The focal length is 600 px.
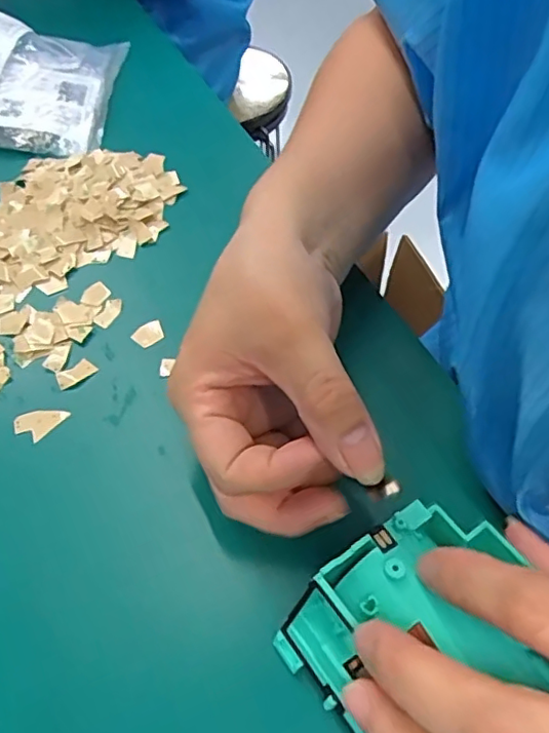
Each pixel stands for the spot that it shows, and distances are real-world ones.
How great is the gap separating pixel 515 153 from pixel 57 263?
251 millimetres

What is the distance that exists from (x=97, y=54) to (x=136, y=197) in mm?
177

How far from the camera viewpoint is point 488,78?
233 millimetres

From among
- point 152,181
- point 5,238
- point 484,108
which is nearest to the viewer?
point 484,108

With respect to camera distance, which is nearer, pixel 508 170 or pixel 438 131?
pixel 508 170

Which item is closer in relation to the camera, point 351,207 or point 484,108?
point 484,108

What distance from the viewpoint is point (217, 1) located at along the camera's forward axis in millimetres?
723

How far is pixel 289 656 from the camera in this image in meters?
0.228

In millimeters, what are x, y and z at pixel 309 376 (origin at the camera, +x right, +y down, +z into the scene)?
(12, 3, 212)

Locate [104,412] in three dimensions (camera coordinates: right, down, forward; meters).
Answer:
(-0.085, 0.022, 0.296)

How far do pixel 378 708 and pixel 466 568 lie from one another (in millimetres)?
48

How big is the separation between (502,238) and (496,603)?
0.407ft

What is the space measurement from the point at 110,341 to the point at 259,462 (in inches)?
5.34

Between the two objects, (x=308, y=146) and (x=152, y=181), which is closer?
(x=308, y=146)

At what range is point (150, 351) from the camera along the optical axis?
0.316 meters

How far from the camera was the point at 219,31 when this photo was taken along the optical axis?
2.480ft

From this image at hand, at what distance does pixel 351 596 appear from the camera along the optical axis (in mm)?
215

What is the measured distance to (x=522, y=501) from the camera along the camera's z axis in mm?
234

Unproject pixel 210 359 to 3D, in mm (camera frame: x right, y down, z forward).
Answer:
(-25, -3, 234)

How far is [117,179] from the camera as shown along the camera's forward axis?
1.269ft

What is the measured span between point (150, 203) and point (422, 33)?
0.624ft

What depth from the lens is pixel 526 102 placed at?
20.3cm

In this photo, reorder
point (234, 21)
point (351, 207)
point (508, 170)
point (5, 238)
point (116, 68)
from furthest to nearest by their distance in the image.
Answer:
1. point (234, 21)
2. point (116, 68)
3. point (5, 238)
4. point (351, 207)
5. point (508, 170)
